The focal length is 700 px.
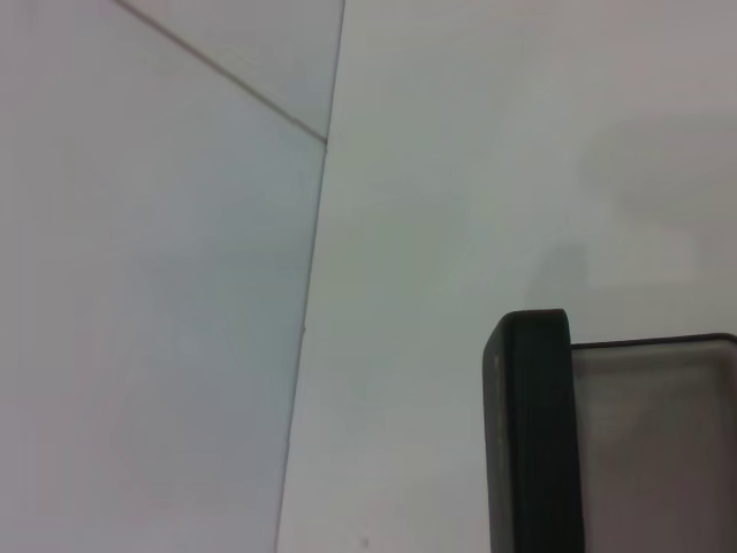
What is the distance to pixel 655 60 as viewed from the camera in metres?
0.37

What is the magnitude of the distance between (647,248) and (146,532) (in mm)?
279

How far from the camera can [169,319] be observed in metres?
0.37

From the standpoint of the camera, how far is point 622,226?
34.8cm

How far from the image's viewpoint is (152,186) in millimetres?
373

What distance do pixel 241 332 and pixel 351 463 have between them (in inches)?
3.88

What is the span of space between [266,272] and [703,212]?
0.784 feet

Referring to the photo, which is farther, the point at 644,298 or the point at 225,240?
the point at 225,240

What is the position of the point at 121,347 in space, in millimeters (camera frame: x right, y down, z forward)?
(-118, 33, 347)

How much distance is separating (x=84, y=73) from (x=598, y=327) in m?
0.28

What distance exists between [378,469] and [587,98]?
0.767ft

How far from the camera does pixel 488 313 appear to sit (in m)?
0.38

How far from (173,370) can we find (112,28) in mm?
181

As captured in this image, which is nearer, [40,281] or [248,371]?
[40,281]

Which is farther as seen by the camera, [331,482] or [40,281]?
[331,482]

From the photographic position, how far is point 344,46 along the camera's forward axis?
0.54m

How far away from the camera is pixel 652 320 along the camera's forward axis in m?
0.32

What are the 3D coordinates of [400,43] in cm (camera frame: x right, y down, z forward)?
(2.8, -16.9, 50.3)

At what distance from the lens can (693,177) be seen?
1.094 feet

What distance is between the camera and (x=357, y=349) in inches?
16.89

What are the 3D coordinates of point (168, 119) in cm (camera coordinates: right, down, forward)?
(-10.5, -8.8, 38.7)
